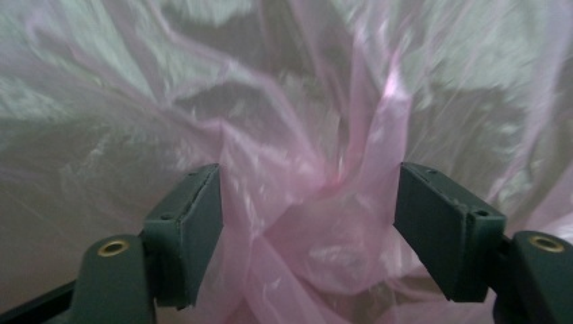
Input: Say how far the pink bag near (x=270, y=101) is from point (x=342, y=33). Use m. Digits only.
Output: 0.04
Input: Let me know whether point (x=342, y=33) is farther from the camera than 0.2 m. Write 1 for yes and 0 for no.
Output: 0
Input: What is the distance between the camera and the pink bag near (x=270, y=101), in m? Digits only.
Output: 0.13
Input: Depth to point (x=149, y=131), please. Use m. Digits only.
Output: 0.13
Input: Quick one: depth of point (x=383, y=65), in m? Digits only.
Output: 0.13
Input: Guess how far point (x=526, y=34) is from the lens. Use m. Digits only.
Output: 0.13
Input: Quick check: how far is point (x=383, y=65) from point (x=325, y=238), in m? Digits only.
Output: 0.08
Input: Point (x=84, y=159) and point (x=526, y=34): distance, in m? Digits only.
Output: 0.21
